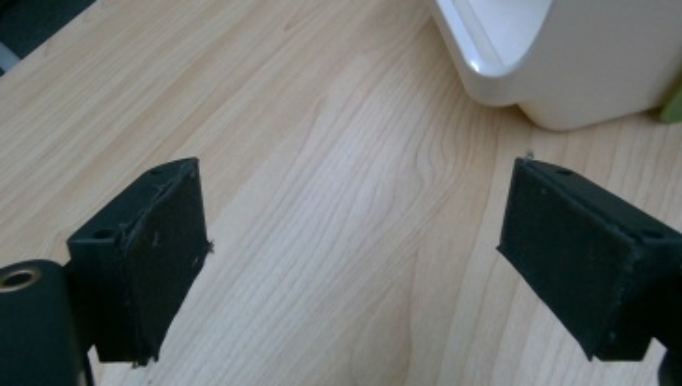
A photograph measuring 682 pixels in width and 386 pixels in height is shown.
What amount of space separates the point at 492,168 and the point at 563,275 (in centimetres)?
12.9

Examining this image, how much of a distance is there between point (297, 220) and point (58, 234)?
0.141 meters

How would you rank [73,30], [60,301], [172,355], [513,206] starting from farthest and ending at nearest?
[73,30], [172,355], [513,206], [60,301]

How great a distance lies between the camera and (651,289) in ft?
0.237

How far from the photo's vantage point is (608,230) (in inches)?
2.96

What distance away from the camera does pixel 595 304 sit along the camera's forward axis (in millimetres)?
79

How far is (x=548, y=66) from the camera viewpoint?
0.559ft

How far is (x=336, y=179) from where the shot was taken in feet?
0.714

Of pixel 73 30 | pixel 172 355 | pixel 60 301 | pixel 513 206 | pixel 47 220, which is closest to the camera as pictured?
pixel 60 301

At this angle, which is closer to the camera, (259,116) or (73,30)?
(259,116)

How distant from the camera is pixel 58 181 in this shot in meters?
0.245

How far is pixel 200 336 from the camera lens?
186 millimetres

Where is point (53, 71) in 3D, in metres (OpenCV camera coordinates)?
(-0.222, -0.093, 0.300)

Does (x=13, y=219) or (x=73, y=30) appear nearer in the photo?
(x=13, y=219)

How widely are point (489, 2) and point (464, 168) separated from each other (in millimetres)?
130

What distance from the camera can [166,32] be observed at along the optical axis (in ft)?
0.997

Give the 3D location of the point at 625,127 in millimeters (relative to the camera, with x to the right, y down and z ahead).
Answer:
(145, -33, 210)

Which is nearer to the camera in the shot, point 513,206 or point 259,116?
point 513,206

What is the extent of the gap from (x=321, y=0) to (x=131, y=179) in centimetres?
18.2

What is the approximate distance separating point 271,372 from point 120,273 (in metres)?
0.124

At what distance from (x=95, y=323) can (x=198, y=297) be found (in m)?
0.130

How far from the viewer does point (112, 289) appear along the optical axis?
0.227 feet

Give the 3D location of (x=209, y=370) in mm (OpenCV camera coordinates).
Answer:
(-59, 79, 178)
